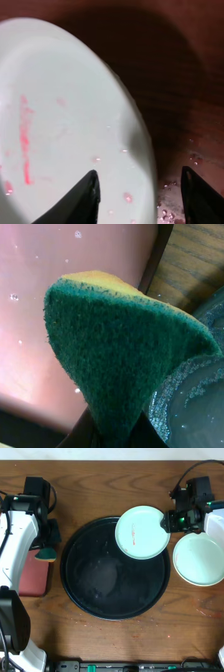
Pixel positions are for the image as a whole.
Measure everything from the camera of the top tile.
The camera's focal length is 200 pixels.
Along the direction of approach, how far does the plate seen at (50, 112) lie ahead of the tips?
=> about 7.4 cm
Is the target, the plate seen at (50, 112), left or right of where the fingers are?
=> left
